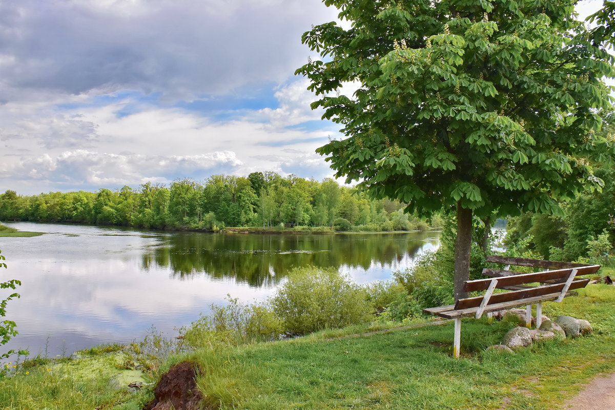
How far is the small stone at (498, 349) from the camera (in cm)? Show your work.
Edges: (486, 349), (513, 351)
Physical size ≈ 38.4 cm
Size in the image = sqrt((513 - 486)^2 + (351 - 349)^2) = 27 px
Focal length ≈ 380 px
Distance from the camera = focal length * physical size / size in the image = 380 * 38.4 / 27 = 540.4 cm
